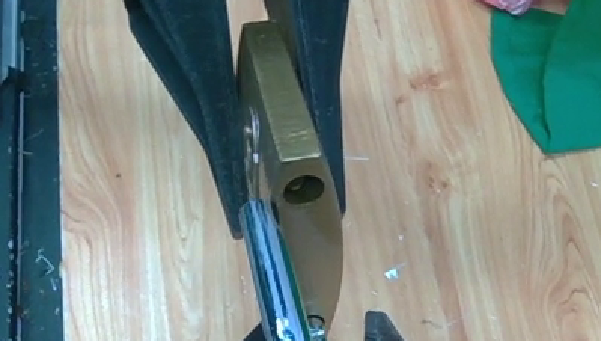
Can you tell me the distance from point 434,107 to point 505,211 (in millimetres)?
102

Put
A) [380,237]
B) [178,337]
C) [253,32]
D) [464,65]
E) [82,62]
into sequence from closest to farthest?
1. [253,32]
2. [178,337]
3. [380,237]
4. [82,62]
5. [464,65]

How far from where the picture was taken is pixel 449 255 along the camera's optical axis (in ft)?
1.553

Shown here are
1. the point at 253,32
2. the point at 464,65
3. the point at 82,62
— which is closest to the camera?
the point at 253,32

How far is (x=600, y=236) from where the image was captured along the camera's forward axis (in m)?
0.494

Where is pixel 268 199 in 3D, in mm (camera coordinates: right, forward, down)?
(-6, 138, 6)

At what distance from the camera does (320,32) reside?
159 mm

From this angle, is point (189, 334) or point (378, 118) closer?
point (189, 334)

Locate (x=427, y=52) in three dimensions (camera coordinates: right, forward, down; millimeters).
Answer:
(107, 548, -98)

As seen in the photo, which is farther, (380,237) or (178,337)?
(380,237)

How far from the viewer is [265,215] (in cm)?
13.8

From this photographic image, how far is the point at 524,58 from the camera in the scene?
543 millimetres

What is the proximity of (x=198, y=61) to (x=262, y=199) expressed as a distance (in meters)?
0.038

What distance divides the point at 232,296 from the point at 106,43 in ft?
0.719

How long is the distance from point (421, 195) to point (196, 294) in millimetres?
183

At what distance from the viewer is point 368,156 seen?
1.643ft

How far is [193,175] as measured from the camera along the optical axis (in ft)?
1.572

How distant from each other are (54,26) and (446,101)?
12.18 inches

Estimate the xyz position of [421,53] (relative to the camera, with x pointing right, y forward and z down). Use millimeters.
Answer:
(102, 547, -96)

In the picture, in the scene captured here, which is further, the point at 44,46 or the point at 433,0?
the point at 433,0

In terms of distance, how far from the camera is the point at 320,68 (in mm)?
161

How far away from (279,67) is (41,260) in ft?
1.155

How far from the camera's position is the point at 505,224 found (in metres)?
0.490
